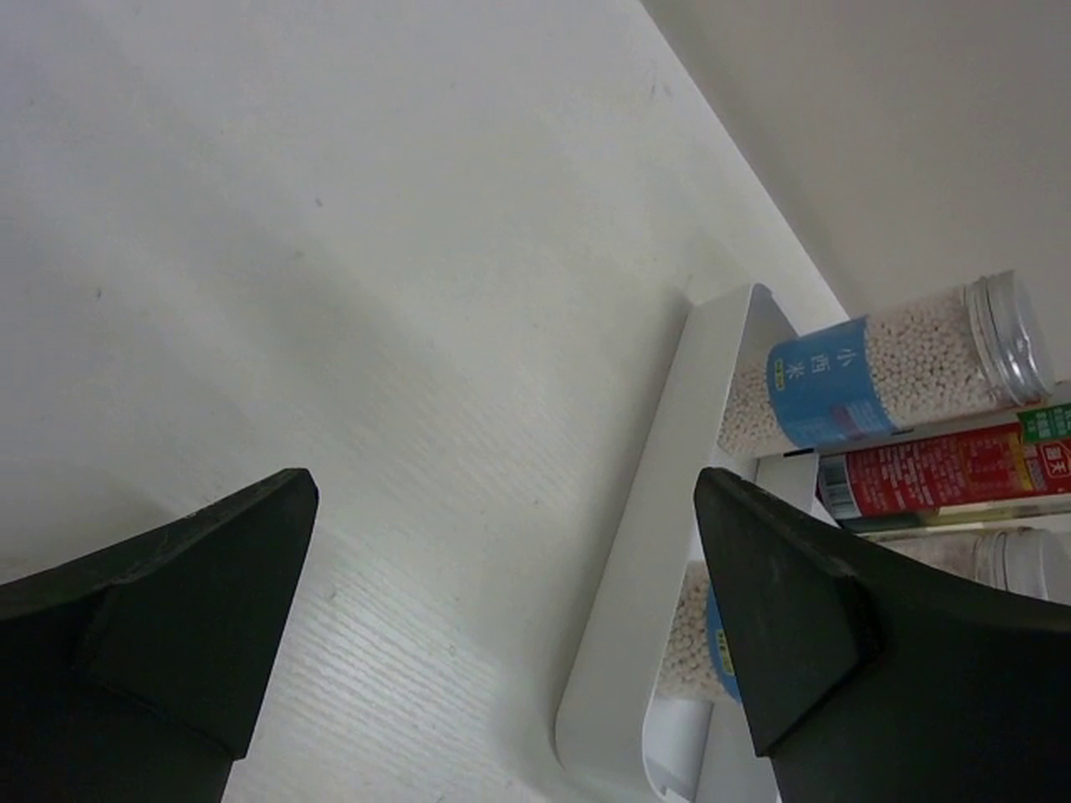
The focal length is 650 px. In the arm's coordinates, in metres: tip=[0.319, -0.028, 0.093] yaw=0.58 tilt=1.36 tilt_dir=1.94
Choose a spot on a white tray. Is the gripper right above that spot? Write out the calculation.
White tray: at (638, 745)
Spot straight below the gripper: (332, 536)
Gap right in the picture ≈ 0.093 m
Gap up in the picture ≈ -0.062 m
Picture right, in the arm's axes = (cos(yaw), sin(yaw)) = (cos(0.58), sin(0.58)) = (0.836, 0.548)
Picture up, in the arm's axes = (-sin(yaw), cos(yaw)) = (-0.548, 0.836)
Move = gap right × picture right + gap up × picture up = 0.093 × (0.836, 0.548) + (-0.062) × (-0.548, 0.836) = (0.112, -0.001) m
Goal = tip + move = (0.319, -0.028) + (0.112, -0.001) = (0.431, -0.029) m
Distance to move = √(0.112² + (-0.001)²) = 0.112 m
Lined up (within 0.02 m)? 0.112 ≥ 0.02, so no
